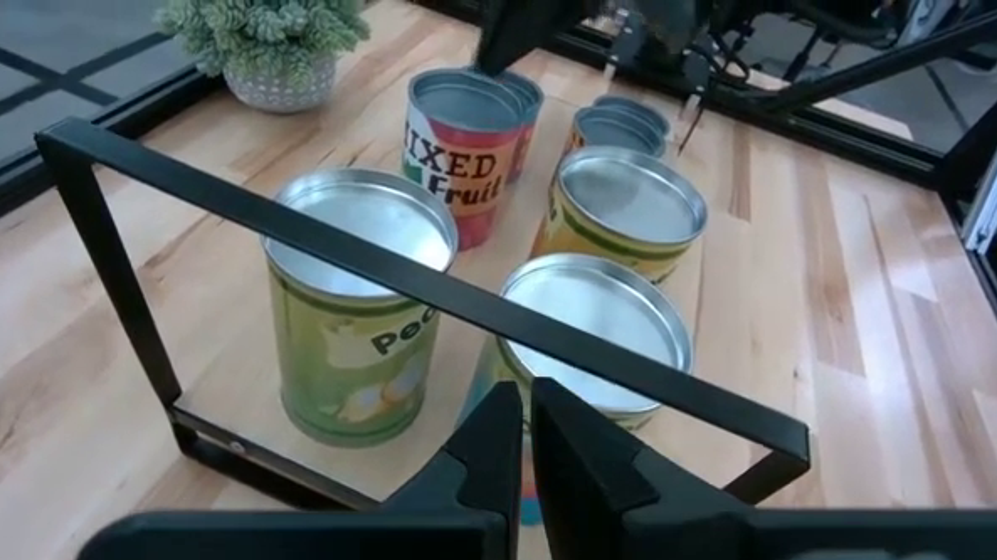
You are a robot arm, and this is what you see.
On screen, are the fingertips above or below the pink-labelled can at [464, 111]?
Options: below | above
below

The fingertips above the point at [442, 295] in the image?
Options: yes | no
no

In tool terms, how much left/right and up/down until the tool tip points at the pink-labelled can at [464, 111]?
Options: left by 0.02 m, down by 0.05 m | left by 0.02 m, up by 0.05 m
left by 0.02 m, up by 0.05 m

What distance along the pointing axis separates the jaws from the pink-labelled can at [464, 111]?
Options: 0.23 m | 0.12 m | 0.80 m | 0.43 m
0.23 m

